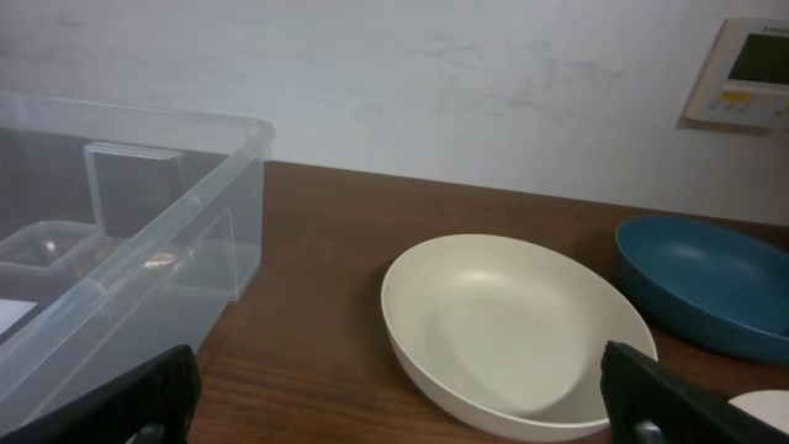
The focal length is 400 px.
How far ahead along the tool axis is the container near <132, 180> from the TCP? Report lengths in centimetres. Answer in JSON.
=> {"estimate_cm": 29.2}
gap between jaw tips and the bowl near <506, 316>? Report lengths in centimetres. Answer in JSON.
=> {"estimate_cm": 29.3}
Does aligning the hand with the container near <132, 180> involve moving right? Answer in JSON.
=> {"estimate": false}
